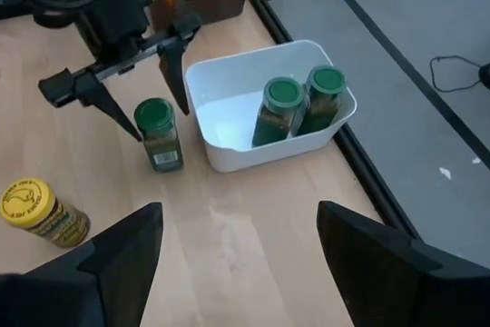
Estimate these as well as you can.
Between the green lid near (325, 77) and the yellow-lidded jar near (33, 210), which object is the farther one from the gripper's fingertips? green lid
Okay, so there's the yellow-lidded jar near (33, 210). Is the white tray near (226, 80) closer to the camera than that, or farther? farther
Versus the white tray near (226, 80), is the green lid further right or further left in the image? right
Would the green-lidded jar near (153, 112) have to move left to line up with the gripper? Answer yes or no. No
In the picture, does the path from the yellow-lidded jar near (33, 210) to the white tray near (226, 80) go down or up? up
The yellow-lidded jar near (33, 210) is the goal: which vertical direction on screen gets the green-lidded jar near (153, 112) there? down
